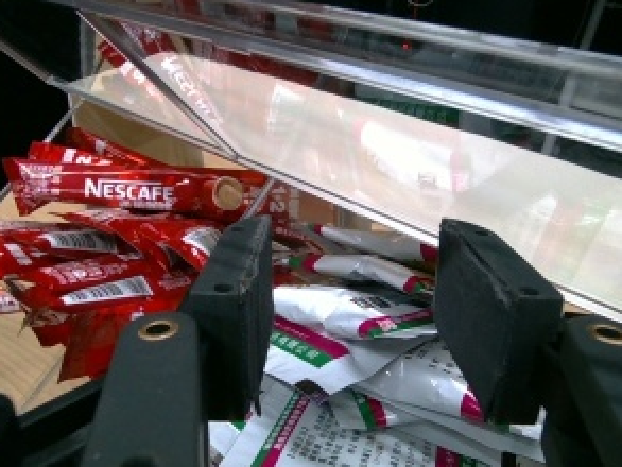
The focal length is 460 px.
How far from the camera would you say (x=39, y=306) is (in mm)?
159

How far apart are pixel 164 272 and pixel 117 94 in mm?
84

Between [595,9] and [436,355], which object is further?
[595,9]

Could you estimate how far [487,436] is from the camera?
132 millimetres

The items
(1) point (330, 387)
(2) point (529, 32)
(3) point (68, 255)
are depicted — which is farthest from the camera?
(2) point (529, 32)

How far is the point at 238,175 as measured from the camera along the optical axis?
0.689 ft

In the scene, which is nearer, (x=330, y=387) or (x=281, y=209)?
(x=330, y=387)

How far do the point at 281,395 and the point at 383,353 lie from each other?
0.042 meters

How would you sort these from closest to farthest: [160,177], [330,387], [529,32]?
[330,387] → [160,177] → [529,32]

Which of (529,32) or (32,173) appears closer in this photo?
(32,173)

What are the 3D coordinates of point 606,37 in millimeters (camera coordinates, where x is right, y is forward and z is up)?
(994, 1537, 661)

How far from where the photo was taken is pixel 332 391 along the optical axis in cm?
12.8

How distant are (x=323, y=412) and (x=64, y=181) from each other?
150mm

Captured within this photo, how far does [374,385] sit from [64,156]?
17.6 centimetres

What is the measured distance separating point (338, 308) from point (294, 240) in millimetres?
58

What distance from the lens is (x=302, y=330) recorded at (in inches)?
6.34

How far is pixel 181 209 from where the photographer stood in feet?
0.682

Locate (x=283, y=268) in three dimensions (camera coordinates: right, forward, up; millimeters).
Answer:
(-11, 192, -15)

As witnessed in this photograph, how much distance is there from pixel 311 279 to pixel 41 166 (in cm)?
13.1

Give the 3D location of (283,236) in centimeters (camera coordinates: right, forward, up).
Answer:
(-1.2, 20.3, -0.2)

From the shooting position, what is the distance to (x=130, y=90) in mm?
203

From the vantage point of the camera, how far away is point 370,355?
0.143m

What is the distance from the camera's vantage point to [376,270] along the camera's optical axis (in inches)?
6.39
